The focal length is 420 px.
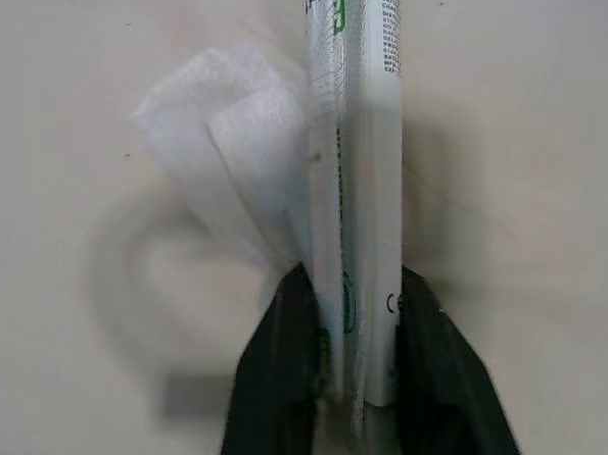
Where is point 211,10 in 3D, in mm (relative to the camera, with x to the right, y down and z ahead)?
(-25, -58, 111)

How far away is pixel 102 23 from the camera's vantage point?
0.359 feet

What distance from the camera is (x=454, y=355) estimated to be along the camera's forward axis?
6.8 cm

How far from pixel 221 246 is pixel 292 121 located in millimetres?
35

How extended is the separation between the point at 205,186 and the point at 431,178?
5.9 cm

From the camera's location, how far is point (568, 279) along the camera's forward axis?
0.347 ft

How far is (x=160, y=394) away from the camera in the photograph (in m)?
0.092

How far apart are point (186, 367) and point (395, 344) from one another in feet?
0.158

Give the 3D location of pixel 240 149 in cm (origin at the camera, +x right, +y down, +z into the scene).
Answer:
(-1.6, -1.9, 10.3)

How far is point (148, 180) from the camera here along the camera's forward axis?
10.2 cm

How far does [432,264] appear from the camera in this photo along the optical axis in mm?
104

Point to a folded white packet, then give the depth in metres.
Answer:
(355, 165), 0.080 metres

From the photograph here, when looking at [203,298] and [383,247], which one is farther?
[203,298]

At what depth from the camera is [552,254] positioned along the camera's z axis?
0.108 metres

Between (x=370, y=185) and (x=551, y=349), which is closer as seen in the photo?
(x=370, y=185)

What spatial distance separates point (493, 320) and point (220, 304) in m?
0.065

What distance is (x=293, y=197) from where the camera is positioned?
10.0 cm
